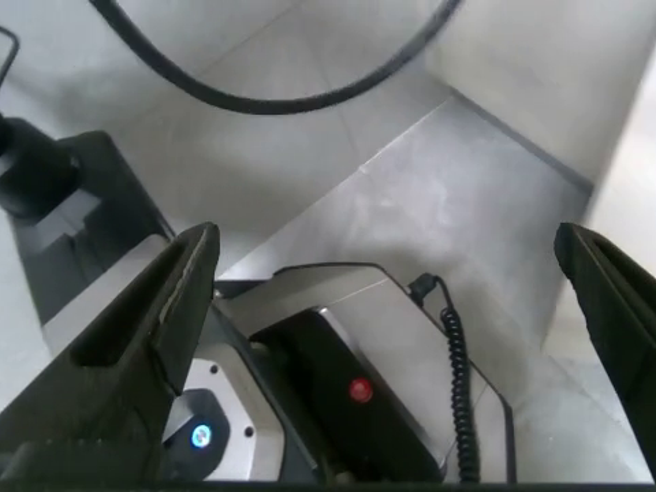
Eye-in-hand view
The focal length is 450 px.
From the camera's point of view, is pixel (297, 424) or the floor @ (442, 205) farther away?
floor @ (442, 205)
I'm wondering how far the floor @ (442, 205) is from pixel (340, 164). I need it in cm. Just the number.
22.5
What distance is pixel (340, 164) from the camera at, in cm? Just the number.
93.4
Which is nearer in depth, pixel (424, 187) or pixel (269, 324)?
pixel (269, 324)
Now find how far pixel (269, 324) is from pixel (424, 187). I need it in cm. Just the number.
48.2
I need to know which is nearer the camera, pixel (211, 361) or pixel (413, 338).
pixel (211, 361)
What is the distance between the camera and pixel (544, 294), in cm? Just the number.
73.8
